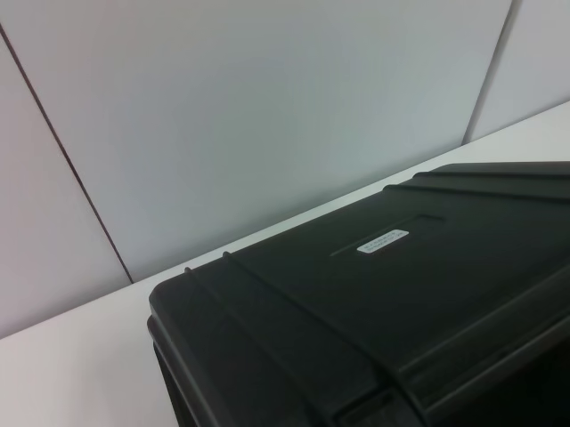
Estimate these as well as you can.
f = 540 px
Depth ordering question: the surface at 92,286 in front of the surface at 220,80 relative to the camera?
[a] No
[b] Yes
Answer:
a
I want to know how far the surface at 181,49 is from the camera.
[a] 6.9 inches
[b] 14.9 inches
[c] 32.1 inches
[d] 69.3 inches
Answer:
b
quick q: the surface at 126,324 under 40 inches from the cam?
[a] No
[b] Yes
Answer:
b
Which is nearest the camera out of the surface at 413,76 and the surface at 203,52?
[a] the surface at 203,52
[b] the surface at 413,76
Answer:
a
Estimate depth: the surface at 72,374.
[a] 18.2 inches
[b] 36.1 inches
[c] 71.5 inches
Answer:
a
